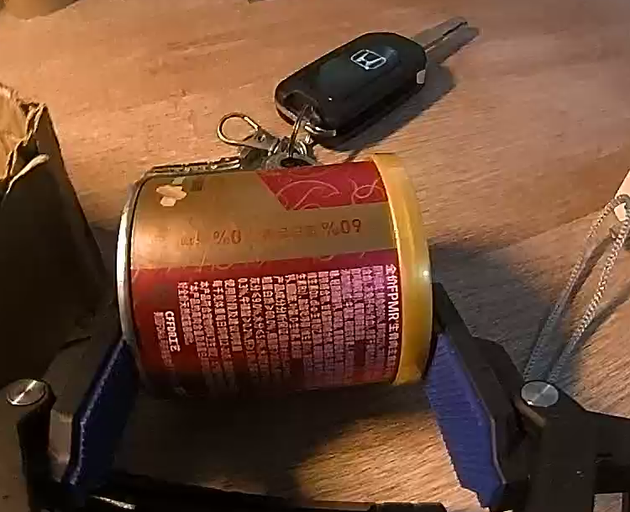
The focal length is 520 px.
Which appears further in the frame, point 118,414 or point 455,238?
point 455,238

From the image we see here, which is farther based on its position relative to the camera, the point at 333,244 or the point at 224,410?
the point at 224,410

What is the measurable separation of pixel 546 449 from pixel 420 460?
0.206 ft

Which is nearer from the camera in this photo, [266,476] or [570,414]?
[570,414]

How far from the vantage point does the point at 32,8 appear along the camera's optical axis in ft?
0.792

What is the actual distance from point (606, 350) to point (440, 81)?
0.435ft

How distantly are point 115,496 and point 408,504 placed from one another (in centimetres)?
6.6

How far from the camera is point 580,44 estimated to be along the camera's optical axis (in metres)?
0.234

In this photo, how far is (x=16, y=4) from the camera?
238 millimetres

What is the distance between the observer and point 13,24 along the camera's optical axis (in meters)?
0.243

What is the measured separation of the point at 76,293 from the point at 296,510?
8.3 cm

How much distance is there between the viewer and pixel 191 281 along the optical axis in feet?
0.322

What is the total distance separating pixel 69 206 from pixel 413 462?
10.9 centimetres

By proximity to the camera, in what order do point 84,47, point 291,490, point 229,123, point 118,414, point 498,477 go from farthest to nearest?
point 84,47 > point 229,123 > point 291,490 > point 118,414 > point 498,477

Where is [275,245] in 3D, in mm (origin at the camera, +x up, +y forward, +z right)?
(2, 100, -8)

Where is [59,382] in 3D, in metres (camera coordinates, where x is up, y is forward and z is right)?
(-0.024, 0.083, -0.044)

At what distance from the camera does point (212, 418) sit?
0.438 ft

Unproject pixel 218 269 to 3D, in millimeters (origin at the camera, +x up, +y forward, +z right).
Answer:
(-3, 99, -18)

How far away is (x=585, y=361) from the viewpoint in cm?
14.2

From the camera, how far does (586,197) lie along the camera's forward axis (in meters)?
0.177

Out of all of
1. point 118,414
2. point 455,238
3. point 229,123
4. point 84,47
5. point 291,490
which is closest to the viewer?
point 118,414

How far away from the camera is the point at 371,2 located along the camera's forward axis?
249 mm
